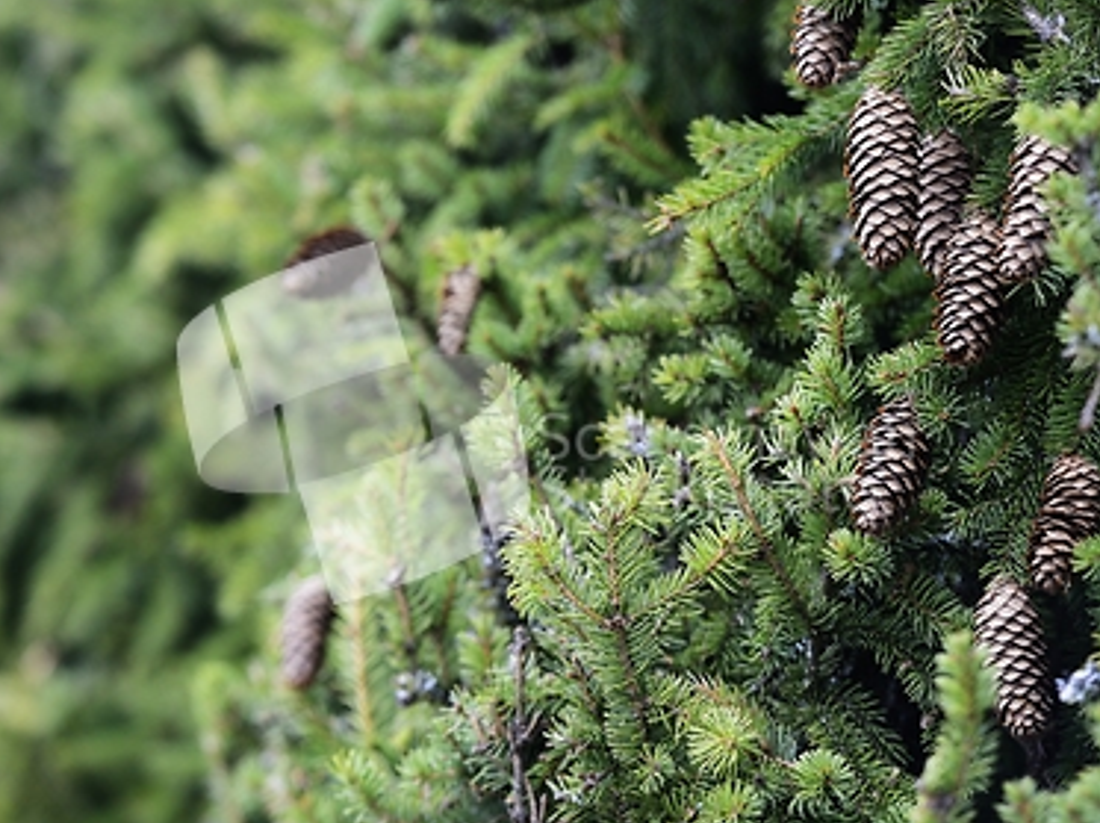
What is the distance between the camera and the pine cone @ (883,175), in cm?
Estimated at 104.1 centimetres.
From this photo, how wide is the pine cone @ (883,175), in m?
Approximately 0.036 metres.
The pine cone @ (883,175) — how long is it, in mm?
Somewhere around 98 millimetres.
